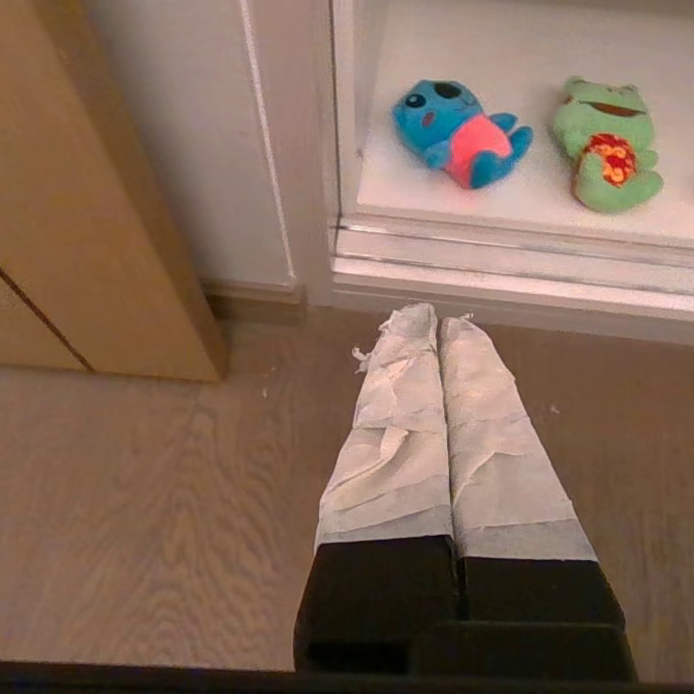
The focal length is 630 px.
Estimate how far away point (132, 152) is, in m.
0.453
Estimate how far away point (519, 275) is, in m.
0.803
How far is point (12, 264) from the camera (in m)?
0.547
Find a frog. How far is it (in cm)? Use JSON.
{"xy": [604, 123], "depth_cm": 79.4}
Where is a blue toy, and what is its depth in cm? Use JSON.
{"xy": [459, 138], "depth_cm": 78.2}
